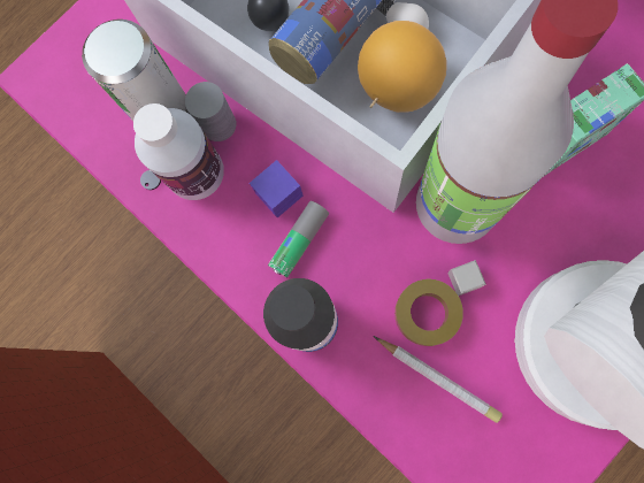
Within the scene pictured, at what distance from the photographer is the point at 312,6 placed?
0.50m

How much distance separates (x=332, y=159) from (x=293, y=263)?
0.10m

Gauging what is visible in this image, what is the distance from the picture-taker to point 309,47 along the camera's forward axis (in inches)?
19.37

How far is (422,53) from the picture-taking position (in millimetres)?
483

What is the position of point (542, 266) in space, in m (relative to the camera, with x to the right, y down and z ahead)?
(0.196, 0.022, 0.518)

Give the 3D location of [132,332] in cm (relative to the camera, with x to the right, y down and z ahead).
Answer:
(-45.5, 22.0, 140.2)

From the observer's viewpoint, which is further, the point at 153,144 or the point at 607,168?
the point at 607,168

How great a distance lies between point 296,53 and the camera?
490mm

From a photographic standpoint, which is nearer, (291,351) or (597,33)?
(597,33)

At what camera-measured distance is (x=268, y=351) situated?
1.37 meters

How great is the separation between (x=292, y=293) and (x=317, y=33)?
23.5 centimetres

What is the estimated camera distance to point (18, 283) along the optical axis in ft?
4.74

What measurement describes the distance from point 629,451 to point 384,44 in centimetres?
118.9

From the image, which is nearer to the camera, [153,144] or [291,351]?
[153,144]

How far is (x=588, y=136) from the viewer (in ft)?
1.51

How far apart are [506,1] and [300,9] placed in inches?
6.89

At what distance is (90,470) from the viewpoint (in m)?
0.88
